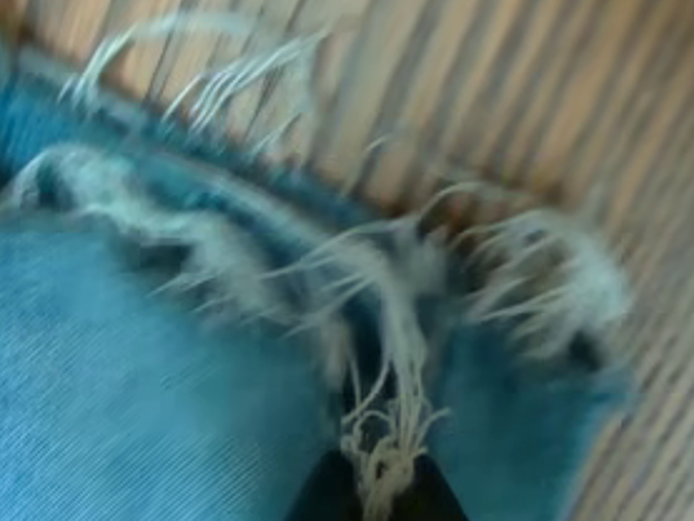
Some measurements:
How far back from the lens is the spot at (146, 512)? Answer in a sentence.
The spot at (146, 512) has a depth from the camera of 12.6 cm.
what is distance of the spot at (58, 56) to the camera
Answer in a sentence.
The spot at (58, 56) lies at roughly 11.1 cm from the camera.
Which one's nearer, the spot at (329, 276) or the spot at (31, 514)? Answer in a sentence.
In the depth comparison of the spot at (329, 276) and the spot at (31, 514), the closer one is the spot at (329, 276).
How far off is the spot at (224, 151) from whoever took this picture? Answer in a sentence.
The spot at (224, 151) lies at roughly 11.1 cm from the camera.
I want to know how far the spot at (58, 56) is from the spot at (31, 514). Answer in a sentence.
The vector from the spot at (58, 56) to the spot at (31, 514) has a length of 7.1 cm.
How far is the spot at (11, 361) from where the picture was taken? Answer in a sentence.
Seen from the camera, the spot at (11, 361) lies at a depth of 12.2 cm.
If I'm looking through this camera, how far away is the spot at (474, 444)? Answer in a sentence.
Measured from the camera, the spot at (474, 444) is 11.4 cm away.
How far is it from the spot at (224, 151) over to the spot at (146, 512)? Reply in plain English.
Straight-line distance, the spot at (224, 151) to the spot at (146, 512): 5.6 cm.
